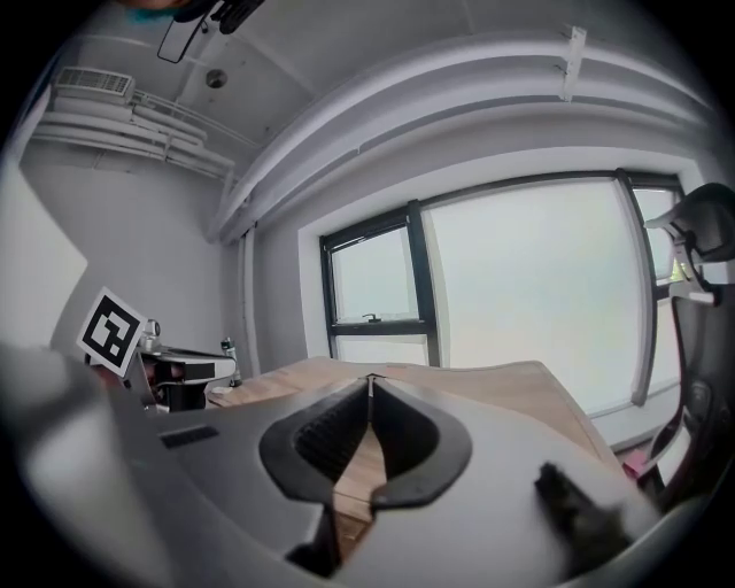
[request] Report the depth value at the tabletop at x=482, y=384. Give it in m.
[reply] 0.532 metres.
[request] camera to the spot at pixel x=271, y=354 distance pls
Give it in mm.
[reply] 1668 millimetres.
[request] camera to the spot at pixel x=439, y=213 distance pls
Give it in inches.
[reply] 46.3 inches.
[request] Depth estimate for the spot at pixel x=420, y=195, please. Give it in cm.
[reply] 111.7 centimetres.
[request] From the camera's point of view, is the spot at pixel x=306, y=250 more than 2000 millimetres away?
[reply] No.
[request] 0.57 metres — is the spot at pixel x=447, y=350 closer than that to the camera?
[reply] No.
